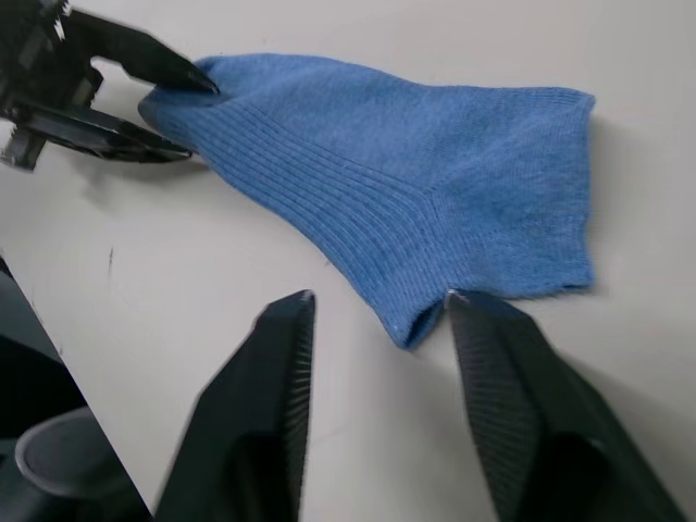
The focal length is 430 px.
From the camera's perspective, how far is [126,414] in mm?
153

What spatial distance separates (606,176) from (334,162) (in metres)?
0.09

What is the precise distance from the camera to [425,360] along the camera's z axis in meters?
0.12

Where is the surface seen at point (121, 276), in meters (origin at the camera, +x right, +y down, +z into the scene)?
(-0.098, 0.008, 0.184)

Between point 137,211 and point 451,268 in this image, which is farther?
point 137,211

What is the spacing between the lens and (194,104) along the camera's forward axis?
198 mm

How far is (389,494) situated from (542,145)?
0.10 m

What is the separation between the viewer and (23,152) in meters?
0.20

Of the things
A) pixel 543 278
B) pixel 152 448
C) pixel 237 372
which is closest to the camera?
pixel 237 372

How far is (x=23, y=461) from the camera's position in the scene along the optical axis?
0.880 feet

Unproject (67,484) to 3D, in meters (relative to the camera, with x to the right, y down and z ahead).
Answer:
(-0.171, 0.138, 0.257)

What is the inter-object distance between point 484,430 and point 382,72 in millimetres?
142

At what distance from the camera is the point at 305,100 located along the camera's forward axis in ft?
0.58

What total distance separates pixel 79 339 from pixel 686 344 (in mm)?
210

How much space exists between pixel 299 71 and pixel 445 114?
0.246ft

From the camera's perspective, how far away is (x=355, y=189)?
0.15 m

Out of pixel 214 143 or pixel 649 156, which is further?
pixel 214 143

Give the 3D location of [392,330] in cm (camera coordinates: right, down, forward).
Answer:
(1.3, 2.0, 12.1)

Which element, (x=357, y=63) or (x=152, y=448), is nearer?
(x=152, y=448)

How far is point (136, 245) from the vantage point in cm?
18.9

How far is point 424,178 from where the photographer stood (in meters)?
0.14

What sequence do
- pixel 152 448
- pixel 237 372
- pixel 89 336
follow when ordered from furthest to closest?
pixel 89 336, pixel 152 448, pixel 237 372
